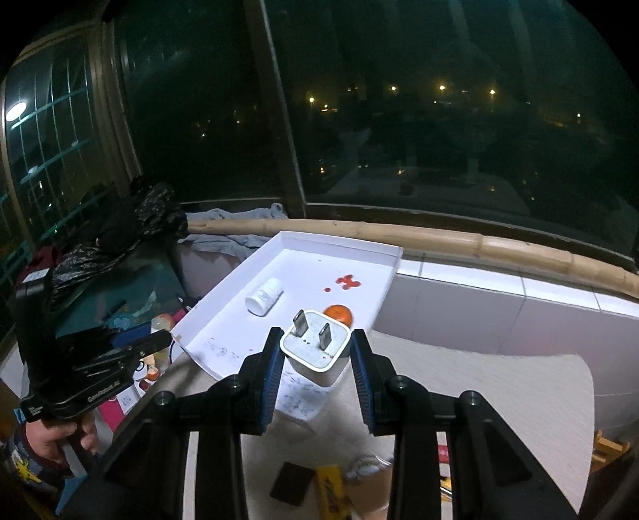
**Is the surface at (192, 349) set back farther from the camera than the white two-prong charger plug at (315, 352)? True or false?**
true

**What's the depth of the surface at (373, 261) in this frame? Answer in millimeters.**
423

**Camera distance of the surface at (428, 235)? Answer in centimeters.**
37.7

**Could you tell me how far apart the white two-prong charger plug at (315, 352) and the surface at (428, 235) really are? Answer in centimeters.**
33.6

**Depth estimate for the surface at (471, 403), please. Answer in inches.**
2.5

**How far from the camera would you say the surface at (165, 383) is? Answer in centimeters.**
27.9

